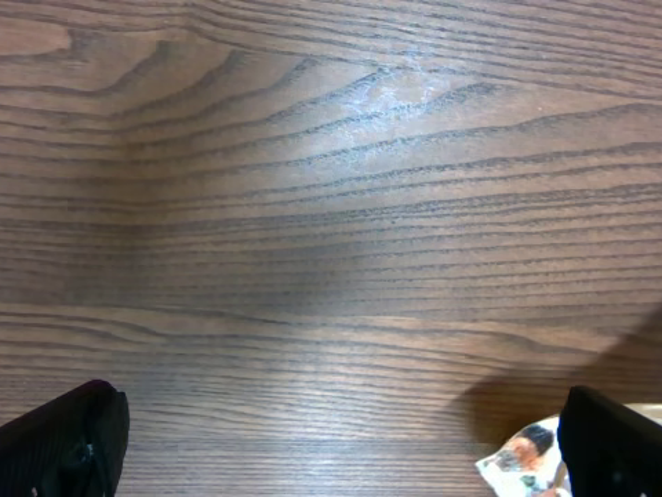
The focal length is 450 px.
**Question:** Which one is more in the foreground, the spot at pixel (144, 83) or the spot at pixel (304, 340)?
A) the spot at pixel (144, 83) B) the spot at pixel (304, 340)
**Answer:** A)

**Question:** The spot at pixel (424, 463) and the spot at pixel (523, 158): which of them is farther from the lens?
A) the spot at pixel (424, 463) B) the spot at pixel (523, 158)
**Answer:** A)

**Question:** From where this photo was taken, how far away is the spot at pixel (367, 251)?
A) 14.1 cm B) 22.1 cm C) 9.0 cm
**Answer:** B)

**Question:** Find the real distance, not the image one, between the spot at pixel (304, 340) and the spot at pixel (248, 122).
A) 10.9 cm B) 22.2 cm
**Answer:** A)

